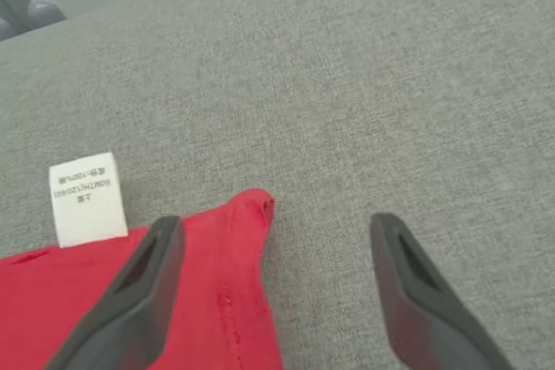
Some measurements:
[request] In the real world, how wide is the white care label near 83,179?
[reply] It measures about 2.7 cm.
[request] distance from camera to the white care label near 83,179?
[reply] It's roughly 18.1 cm from the lens.
